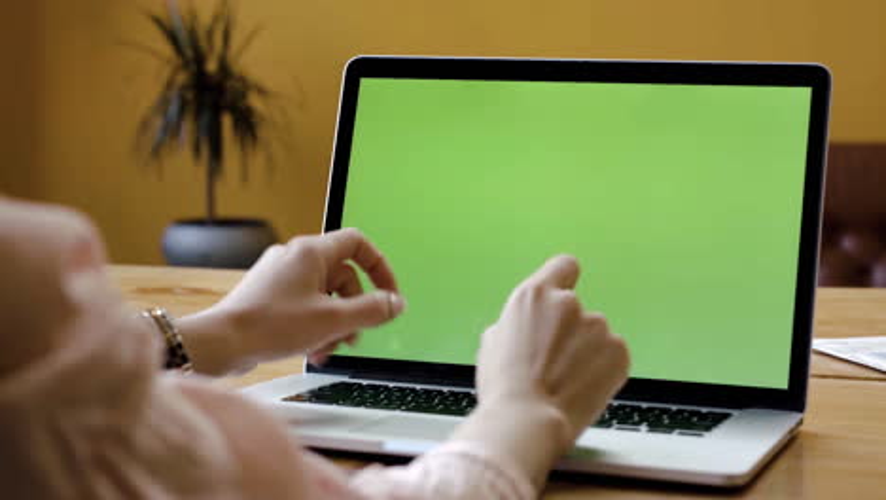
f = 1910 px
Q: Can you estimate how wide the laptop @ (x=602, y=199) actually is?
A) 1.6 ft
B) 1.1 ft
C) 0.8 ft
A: B
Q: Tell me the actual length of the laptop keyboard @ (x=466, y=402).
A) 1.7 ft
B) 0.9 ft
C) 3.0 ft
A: B
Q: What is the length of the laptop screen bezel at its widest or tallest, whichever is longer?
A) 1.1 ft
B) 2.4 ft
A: A
